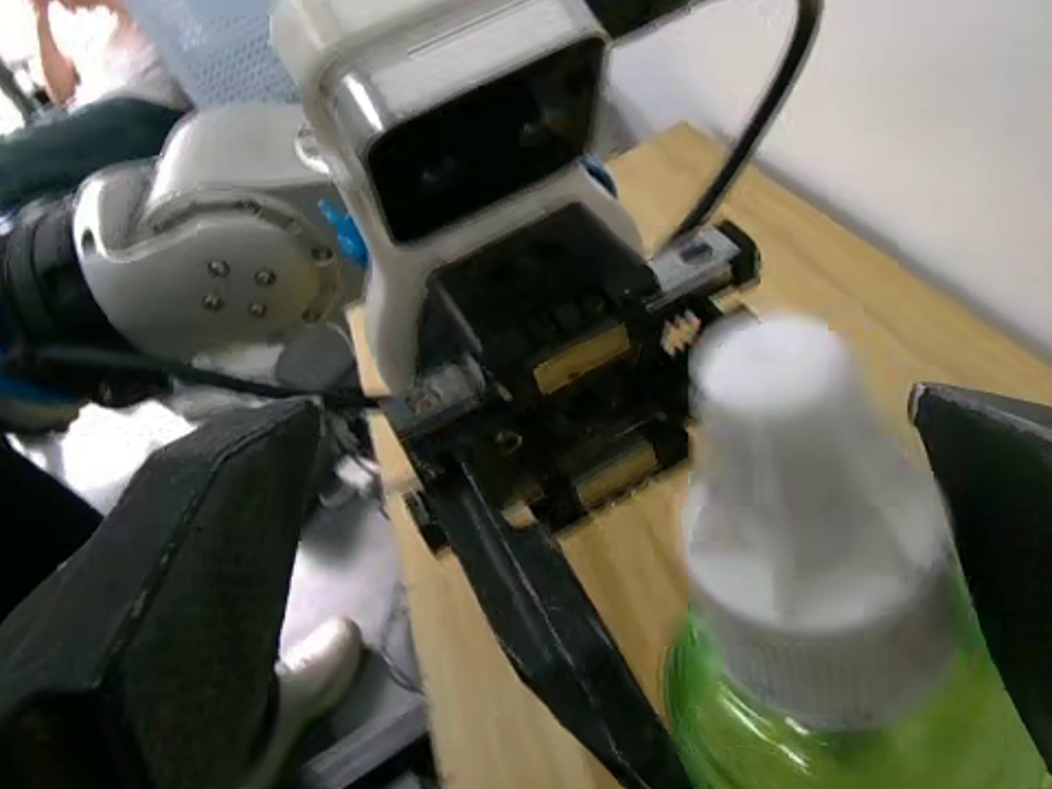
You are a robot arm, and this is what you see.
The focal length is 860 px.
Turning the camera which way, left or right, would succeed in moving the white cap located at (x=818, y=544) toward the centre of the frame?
right
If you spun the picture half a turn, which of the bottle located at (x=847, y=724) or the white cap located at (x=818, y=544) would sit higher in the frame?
the bottle
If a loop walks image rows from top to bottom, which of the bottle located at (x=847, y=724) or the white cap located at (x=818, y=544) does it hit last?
the bottle
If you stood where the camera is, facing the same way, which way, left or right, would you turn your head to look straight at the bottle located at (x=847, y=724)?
right
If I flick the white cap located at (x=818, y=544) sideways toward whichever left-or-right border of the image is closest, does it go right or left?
right
